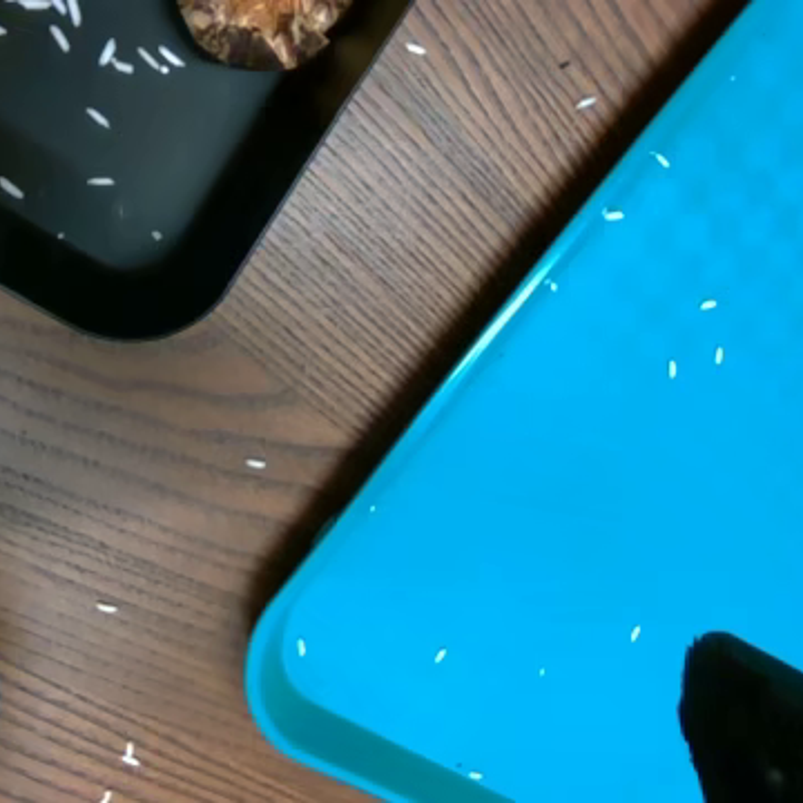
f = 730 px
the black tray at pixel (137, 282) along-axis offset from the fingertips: 0.117 metres
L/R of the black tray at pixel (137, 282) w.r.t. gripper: Left
